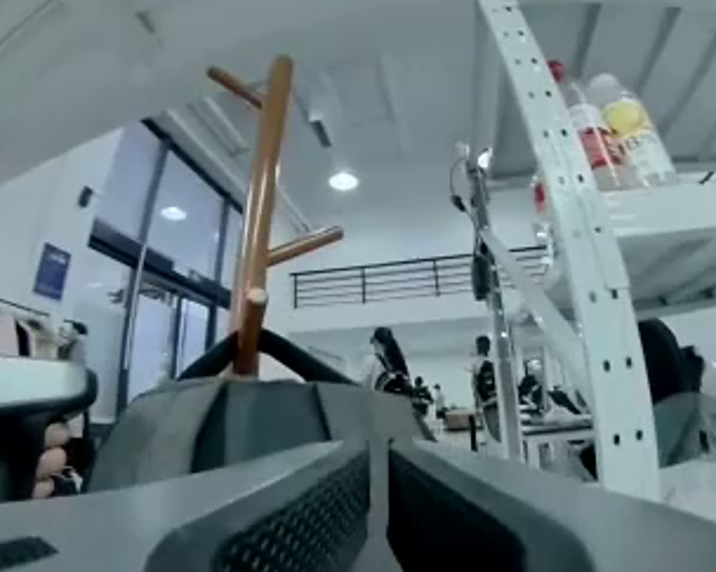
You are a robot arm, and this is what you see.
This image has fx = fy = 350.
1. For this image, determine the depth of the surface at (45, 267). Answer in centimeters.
around 252.6 centimeters
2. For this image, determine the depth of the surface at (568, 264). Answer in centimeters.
around 29.7 centimeters
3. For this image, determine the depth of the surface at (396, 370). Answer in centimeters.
around 292.3 centimeters
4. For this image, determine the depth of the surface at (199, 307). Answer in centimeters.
around 518.0 centimeters
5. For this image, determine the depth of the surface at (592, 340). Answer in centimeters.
around 27.2 centimeters
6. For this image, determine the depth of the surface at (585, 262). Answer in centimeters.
around 29.0 centimeters
